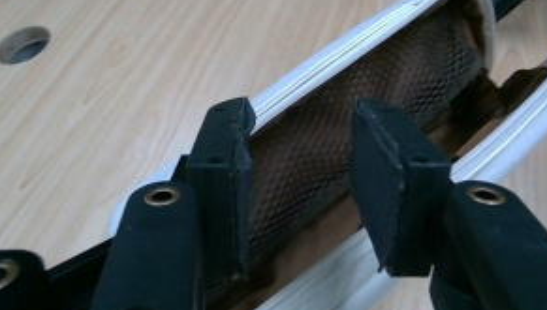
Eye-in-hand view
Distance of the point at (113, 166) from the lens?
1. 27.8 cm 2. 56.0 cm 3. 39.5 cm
1
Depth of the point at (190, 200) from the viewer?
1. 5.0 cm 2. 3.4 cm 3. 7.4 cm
3
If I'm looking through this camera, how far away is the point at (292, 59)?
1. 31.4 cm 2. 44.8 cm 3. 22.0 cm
1
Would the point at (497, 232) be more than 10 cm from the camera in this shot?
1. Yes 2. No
2
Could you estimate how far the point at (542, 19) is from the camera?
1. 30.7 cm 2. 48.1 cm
1
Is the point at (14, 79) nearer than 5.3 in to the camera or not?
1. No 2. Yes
1
